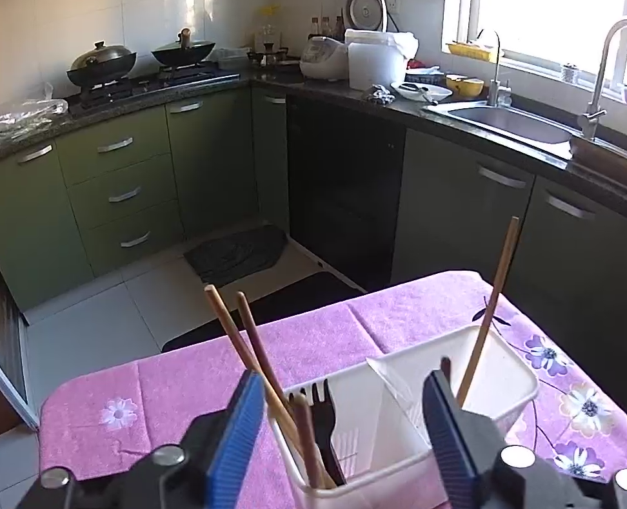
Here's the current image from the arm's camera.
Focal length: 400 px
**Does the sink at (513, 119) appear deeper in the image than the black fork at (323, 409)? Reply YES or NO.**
YES

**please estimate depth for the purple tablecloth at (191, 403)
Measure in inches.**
It's 14.5 in away.

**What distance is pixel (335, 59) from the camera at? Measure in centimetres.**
Maybe 135.8 cm.

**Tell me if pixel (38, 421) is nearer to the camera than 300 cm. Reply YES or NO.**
YES

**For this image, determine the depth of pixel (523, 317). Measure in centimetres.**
Somewhere near 45.7 cm.

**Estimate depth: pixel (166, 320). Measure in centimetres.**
Maybe 151.8 cm.

